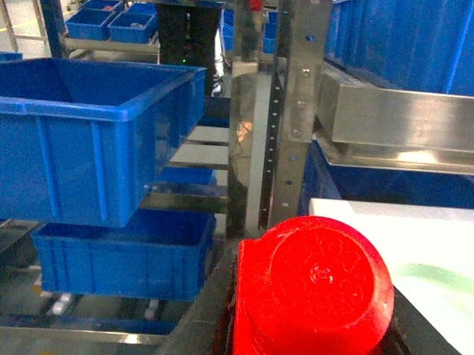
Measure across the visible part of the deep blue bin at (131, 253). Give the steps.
Actual size ~ 40.4 cm
Edges: (37, 248), (204, 257)
Size in the image = sqrt((204 - 37)**2 + (257 - 248)**2) = 167 px
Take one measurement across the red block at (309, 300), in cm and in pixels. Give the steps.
Actual size ~ 2.9 cm
Edges: (237, 300), (393, 300)
Size in the image = 393 - 237 = 156 px
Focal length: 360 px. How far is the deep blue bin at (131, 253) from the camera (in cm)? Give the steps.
Depth = focal length * actual size / size in the image = 360 * 40.4 / 167 = 87.1 cm
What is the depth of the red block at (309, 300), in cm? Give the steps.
Depth = focal length * actual size / size in the image = 360 * 2.9 / 156 = 6.7 cm
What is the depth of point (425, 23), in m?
0.419
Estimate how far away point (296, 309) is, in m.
0.062
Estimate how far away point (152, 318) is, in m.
0.922
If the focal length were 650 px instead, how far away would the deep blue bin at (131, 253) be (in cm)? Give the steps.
Depth = focal length * actual size / size in the image = 650 * 40.4 / 167 = 157.2 cm
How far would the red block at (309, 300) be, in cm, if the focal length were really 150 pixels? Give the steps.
Depth = focal length * actual size / size in the image = 150 * 2.9 / 156 = 2.8 cm
